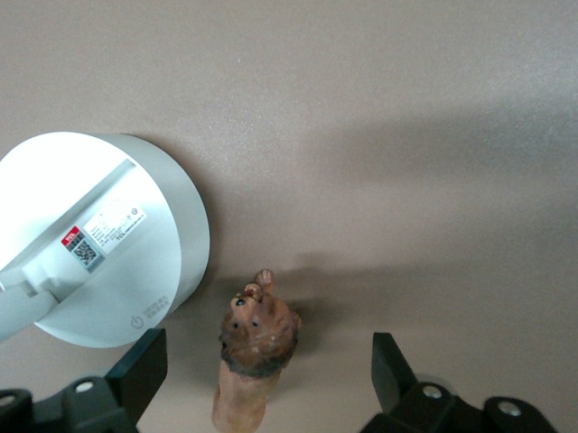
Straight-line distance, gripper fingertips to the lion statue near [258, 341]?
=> Looks like 31 millimeters.
